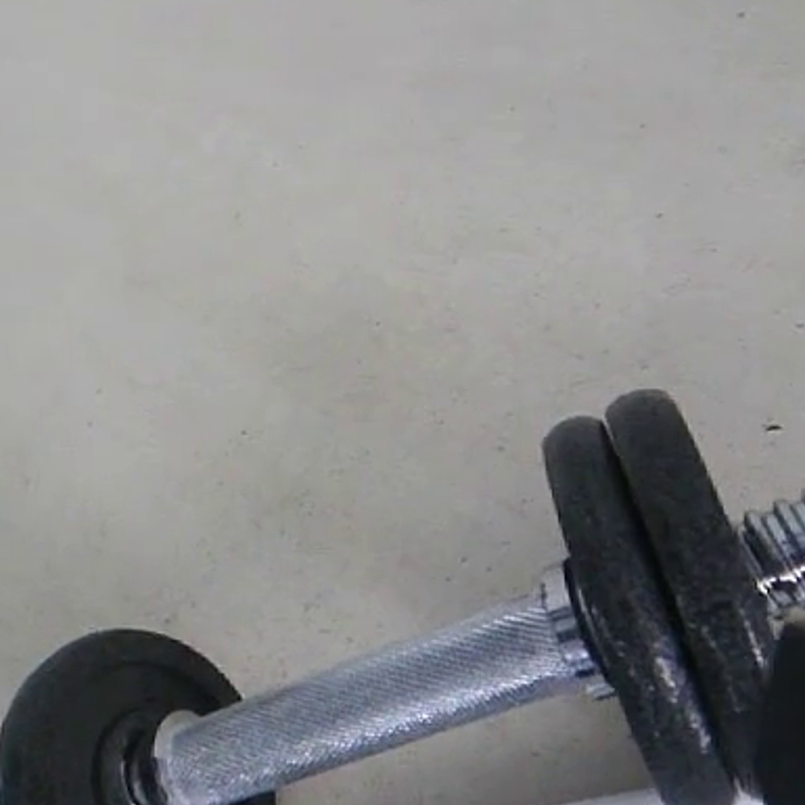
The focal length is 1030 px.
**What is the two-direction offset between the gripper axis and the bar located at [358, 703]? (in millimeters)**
It's 5 millimeters right and 53 millimeters down.

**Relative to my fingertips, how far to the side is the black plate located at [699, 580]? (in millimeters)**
56 millimeters right or so.

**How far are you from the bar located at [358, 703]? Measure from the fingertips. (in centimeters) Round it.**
About 9 centimeters straight-line.

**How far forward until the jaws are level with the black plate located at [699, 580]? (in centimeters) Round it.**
4 centimeters more.

